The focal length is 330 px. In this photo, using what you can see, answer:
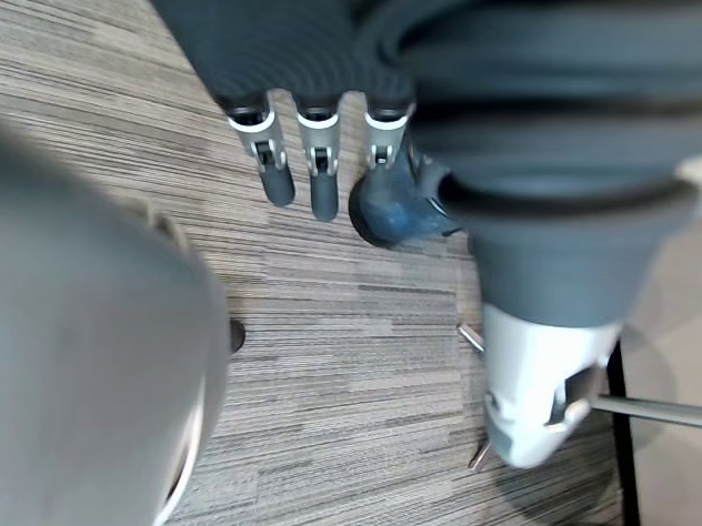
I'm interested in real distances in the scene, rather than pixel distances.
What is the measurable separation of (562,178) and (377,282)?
66.2cm

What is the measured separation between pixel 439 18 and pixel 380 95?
2.0 centimetres

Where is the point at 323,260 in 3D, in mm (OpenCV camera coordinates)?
(-53, -6, 662)

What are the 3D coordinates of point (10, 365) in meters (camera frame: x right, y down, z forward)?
(-0.108, 0.033, 0.108)

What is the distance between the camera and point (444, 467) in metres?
0.715

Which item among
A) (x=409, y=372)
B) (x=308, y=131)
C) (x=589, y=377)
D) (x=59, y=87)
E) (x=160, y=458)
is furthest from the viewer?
(x=409, y=372)

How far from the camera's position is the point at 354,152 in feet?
2.436

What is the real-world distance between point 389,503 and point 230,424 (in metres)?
0.356

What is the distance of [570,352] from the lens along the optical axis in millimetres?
94

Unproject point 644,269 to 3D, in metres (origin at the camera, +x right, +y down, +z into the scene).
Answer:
(0.058, 0.001, 0.065)

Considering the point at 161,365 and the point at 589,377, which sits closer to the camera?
the point at 589,377

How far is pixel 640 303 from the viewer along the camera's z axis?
39.28 inches

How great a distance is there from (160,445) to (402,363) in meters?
0.584

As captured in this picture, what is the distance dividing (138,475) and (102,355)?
65mm

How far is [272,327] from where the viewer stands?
592 millimetres

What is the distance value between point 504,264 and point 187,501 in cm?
61.8

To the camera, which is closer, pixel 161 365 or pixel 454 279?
pixel 161 365

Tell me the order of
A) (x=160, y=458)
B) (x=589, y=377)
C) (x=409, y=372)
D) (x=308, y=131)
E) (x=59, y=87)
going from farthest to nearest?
1. (x=409, y=372)
2. (x=59, y=87)
3. (x=160, y=458)
4. (x=308, y=131)
5. (x=589, y=377)

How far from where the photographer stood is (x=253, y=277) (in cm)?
59.2

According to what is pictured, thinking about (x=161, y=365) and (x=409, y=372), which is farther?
(x=409, y=372)

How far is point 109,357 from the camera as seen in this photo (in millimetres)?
147

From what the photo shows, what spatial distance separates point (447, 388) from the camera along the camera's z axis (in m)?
0.752

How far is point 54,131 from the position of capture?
50.4 centimetres
